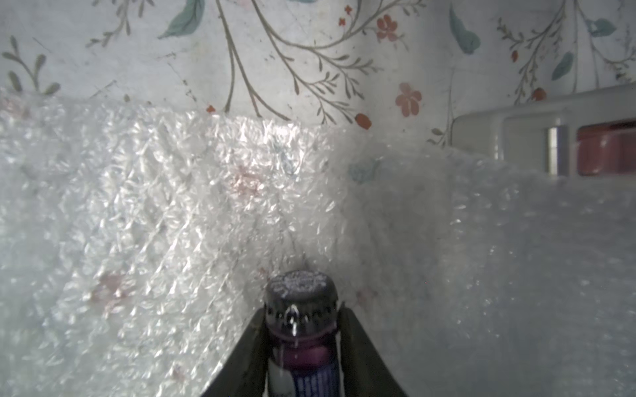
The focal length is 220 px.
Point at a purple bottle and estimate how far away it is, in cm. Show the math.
Location: (301, 295)
Endpoints: (270, 334), (335, 333)
Size in the image = √((335 − 270)² + (334 − 333)²) = 65 px
Physical size ≈ 2.3 cm
Depth = focal length × physical size ÷ size in the image = 220 × 2.3 ÷ 65 = 7.8 cm
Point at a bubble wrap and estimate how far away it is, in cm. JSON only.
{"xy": [160, 207], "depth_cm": 9.7}
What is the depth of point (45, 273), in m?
0.090
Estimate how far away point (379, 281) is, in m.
0.125
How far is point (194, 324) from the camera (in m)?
0.104
